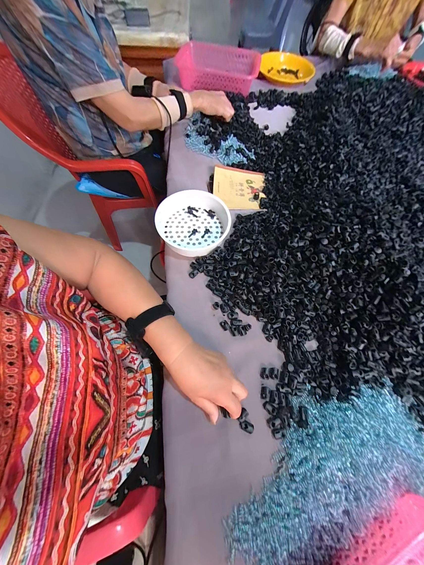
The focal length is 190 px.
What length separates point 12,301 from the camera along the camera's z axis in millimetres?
181

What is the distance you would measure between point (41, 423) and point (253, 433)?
29.0cm

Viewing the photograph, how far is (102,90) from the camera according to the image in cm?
43.8

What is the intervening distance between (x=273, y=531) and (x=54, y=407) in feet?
1.095

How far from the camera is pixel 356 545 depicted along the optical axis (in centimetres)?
24.7

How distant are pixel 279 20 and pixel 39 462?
2.448 meters

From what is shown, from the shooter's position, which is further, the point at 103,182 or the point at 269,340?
the point at 103,182

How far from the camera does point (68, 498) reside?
0.168 meters

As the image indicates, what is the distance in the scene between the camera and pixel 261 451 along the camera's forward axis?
11.79 inches

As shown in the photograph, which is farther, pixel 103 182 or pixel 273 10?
pixel 273 10

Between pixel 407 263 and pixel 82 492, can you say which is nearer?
pixel 82 492

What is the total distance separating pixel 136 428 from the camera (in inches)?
11.94

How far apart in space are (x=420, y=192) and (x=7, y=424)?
852 millimetres

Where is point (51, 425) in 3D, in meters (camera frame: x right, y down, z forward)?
(-0.162, 0.144, 0.188)

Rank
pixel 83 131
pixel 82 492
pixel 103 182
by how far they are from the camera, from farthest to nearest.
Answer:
pixel 103 182 > pixel 83 131 > pixel 82 492

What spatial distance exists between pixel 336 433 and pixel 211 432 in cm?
19.4

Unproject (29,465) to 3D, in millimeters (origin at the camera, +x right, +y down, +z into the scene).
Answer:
(-164, 164, 167)

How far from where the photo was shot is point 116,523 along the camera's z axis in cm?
28.8

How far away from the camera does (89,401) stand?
21.0 cm

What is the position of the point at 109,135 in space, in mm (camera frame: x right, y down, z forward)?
(-319, -458, 578)

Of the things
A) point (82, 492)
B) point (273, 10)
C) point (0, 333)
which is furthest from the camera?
point (273, 10)

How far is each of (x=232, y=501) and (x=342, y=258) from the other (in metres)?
0.440

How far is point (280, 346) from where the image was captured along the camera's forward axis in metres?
0.352
